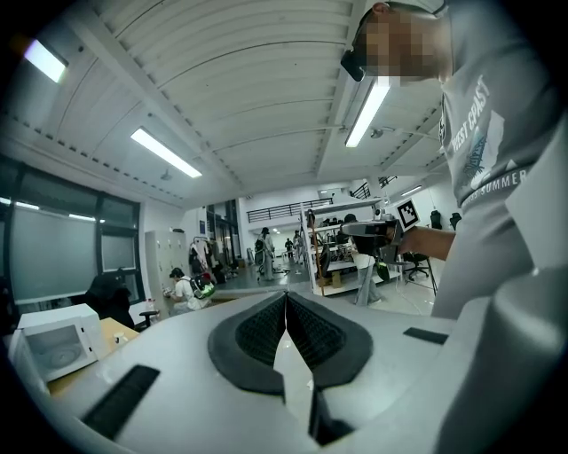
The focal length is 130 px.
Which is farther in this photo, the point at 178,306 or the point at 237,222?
the point at 237,222

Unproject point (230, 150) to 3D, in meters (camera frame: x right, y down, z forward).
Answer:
(-0.954, -1.356, 2.009)

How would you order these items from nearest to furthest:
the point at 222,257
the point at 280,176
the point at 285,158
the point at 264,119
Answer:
the point at 264,119
the point at 285,158
the point at 280,176
the point at 222,257

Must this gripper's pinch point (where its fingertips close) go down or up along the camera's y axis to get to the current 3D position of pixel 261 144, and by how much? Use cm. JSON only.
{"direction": "up", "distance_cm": 148.7}

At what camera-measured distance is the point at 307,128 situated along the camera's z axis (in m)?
1.698

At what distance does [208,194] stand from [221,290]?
8.827ft

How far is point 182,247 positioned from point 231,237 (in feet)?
6.110

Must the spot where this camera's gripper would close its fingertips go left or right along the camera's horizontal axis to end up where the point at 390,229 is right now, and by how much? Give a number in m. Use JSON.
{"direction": "right", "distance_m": 0.235}

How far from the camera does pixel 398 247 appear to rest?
10.53 inches

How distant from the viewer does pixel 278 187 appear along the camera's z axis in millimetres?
3322

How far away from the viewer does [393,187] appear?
355.0 centimetres

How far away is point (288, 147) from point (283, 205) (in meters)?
2.235

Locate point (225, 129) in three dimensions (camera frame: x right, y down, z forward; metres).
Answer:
(-0.850, -1.422, 1.545)

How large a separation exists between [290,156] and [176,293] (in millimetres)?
3374

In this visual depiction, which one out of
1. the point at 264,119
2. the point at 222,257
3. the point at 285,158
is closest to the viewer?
the point at 264,119

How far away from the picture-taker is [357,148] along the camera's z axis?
234.7 centimetres

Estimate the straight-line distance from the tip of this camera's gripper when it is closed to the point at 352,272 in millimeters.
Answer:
3721

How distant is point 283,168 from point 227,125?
1.622 metres

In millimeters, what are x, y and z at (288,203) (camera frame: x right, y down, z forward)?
(96, -846, 4356)

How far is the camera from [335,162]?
113.46 inches

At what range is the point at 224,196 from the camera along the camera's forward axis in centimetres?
339.0

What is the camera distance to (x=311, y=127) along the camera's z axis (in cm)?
167.8

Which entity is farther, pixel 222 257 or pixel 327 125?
pixel 222 257

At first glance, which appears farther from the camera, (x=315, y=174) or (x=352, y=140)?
(x=315, y=174)

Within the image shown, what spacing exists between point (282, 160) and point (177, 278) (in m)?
3.047

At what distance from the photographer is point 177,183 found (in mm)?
2504

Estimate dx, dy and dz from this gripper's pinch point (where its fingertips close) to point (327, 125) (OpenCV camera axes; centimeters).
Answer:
(61.6, -160.0, 154.4)
